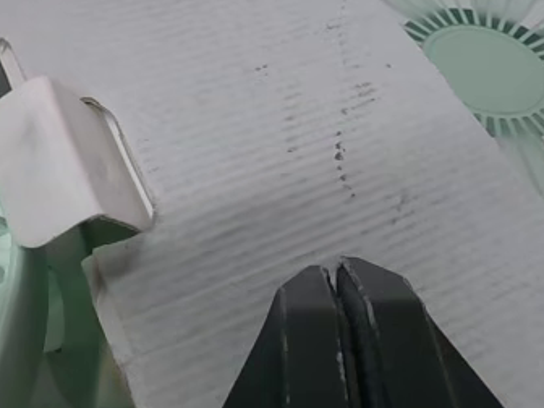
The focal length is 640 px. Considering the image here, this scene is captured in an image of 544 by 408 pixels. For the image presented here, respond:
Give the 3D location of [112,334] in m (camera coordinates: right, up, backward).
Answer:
(-0.024, -0.020, -0.095)

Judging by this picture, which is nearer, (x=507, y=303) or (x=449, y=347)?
(x=449, y=347)

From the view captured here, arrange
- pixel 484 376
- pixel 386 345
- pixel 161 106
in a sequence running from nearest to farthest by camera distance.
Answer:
pixel 386 345 → pixel 484 376 → pixel 161 106

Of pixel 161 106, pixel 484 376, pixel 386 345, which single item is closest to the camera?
pixel 386 345

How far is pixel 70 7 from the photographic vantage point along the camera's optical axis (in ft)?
0.437

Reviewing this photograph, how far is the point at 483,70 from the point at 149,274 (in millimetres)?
95

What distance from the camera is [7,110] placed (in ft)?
0.357

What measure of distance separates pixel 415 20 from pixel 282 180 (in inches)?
2.73

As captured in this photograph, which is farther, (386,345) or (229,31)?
(229,31)

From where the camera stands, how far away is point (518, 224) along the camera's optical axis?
11.6 centimetres

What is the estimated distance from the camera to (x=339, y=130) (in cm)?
12.1

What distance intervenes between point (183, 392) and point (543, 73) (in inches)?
4.45

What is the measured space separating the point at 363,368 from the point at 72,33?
0.093 metres

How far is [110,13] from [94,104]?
0.086 feet

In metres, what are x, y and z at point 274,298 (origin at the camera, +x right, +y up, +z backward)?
(0.000, -0.014, -0.092)

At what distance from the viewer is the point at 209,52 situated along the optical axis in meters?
0.129

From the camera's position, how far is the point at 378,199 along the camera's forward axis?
0.376ft

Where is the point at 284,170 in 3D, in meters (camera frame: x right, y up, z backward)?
(0.002, 0.006, -0.115)

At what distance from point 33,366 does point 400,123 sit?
0.082m

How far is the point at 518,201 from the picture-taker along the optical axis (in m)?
0.120

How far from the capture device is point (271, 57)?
0.424 feet

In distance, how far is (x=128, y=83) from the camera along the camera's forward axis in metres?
0.122
